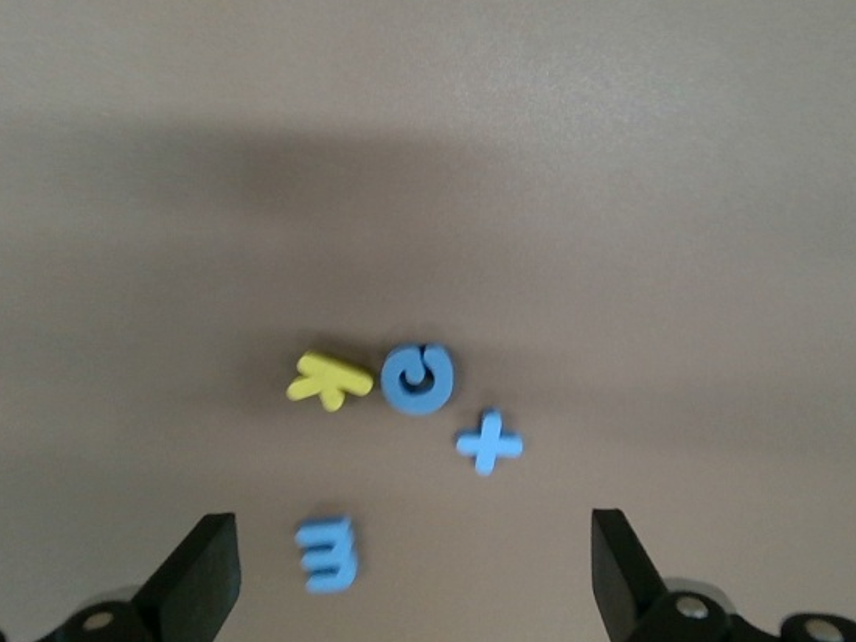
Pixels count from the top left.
For the log: distance between the yellow letter located at [330, 380] and the blue cross-shaped letter located at [490, 445] in mm?
approx. 78 millimetres
Is the blue E-like letter located at [330, 552] small enough across to fit a 50 millimetres opening?
yes
Along the viewing direction, how far away is the blue cross-shaped letter located at [490, 445] in mm?
approx. 274 millimetres
